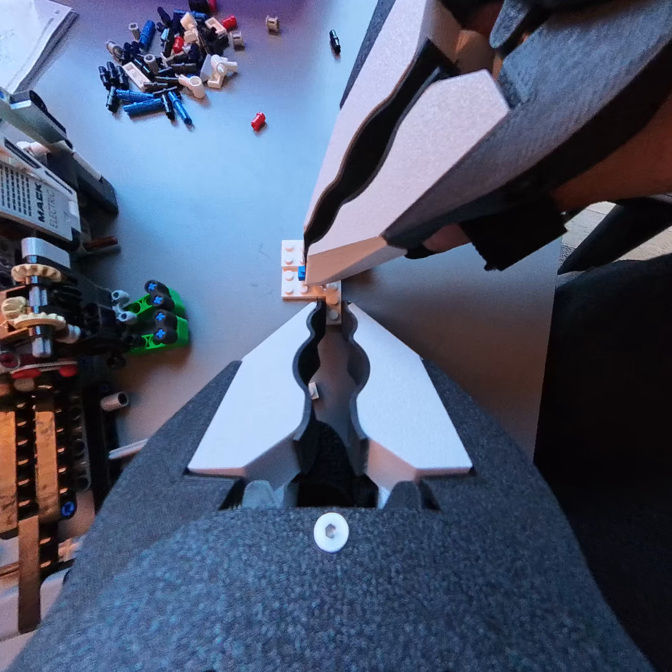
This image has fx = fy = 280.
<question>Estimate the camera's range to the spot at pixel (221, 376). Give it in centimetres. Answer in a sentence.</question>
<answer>The camera sees the spot at pixel (221, 376) at a depth of 9.0 centimetres.</answer>
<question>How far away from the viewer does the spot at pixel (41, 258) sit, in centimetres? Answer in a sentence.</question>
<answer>The spot at pixel (41, 258) sits 10.8 centimetres from the camera.</answer>
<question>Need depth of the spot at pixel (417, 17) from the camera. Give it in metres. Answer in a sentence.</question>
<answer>The camera sees the spot at pixel (417, 17) at a depth of 0.078 metres.</answer>
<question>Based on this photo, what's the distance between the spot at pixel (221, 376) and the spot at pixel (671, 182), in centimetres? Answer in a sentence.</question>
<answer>As the crow flies, the spot at pixel (221, 376) to the spot at pixel (671, 182) is 13.4 centimetres.</answer>
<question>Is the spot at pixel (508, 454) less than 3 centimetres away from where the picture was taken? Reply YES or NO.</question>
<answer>NO</answer>
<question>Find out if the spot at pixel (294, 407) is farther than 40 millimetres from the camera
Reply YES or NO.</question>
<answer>YES</answer>
